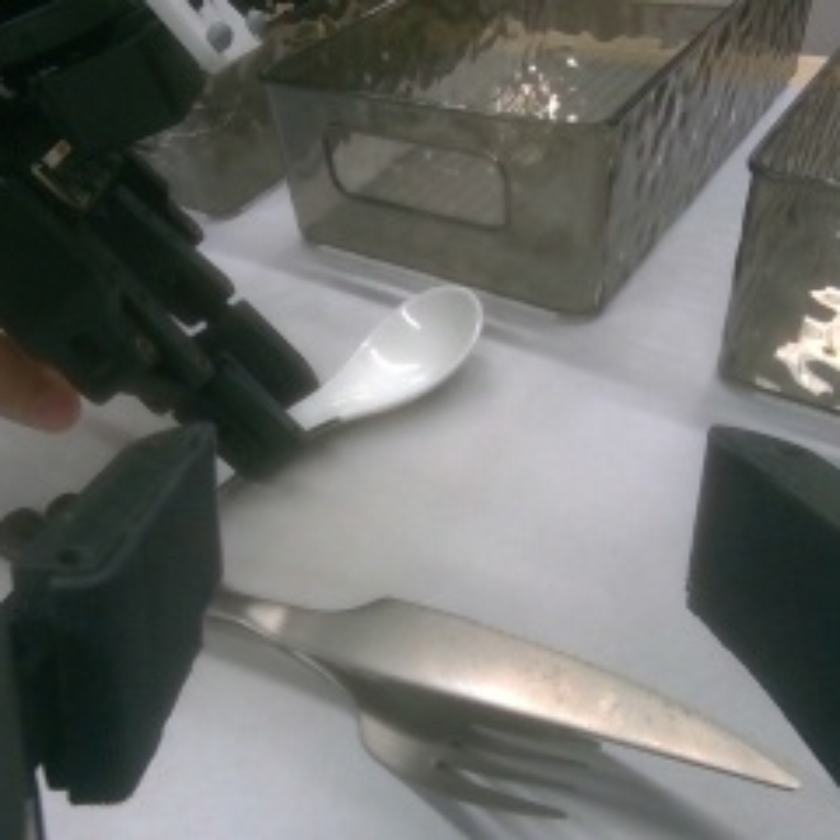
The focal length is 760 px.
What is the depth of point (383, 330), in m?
0.286
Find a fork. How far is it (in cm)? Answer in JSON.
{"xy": [453, 764], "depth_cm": 17.8}
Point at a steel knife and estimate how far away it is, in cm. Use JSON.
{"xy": [523, 684], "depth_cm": 19.0}
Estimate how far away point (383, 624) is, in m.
0.208
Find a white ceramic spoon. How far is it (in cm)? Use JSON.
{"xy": [400, 351], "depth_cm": 28.1}
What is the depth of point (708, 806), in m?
0.165
